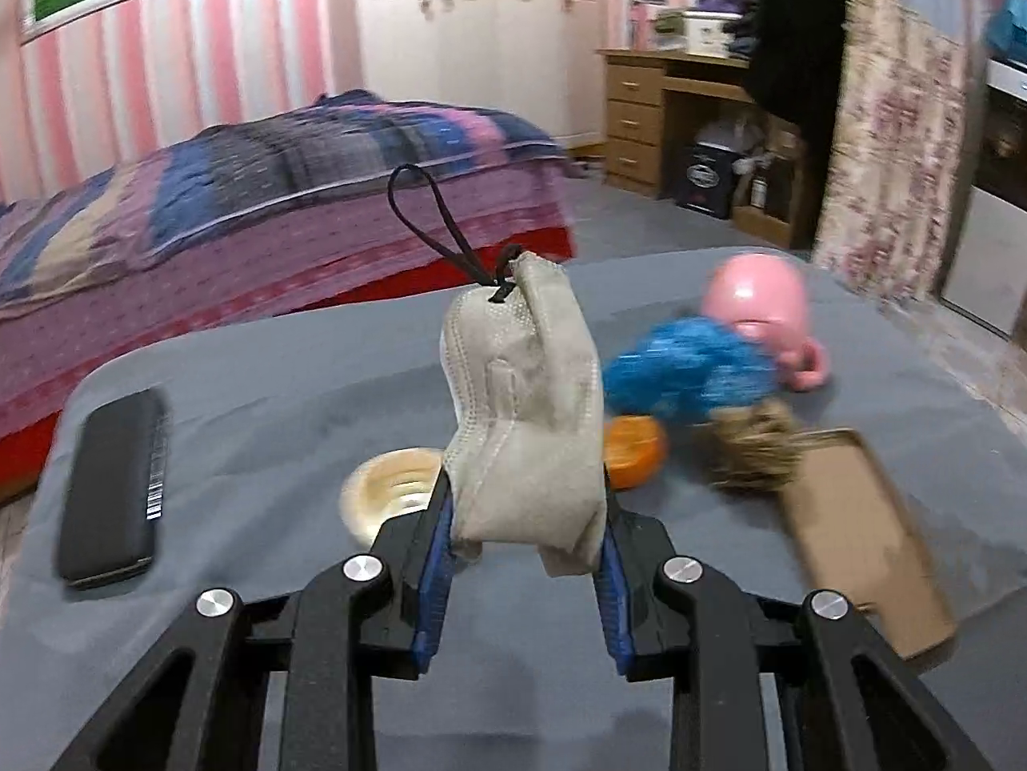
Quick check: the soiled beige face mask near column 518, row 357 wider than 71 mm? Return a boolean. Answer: False
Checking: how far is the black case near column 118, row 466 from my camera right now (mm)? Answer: Around 232 mm.
